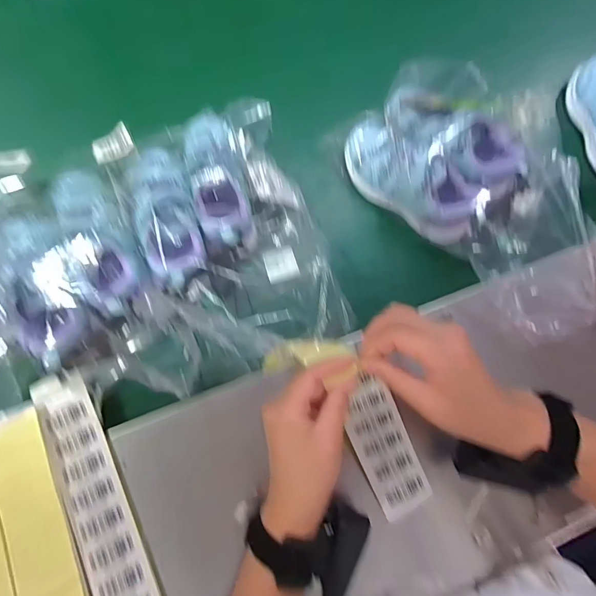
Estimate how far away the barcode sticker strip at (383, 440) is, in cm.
35.8
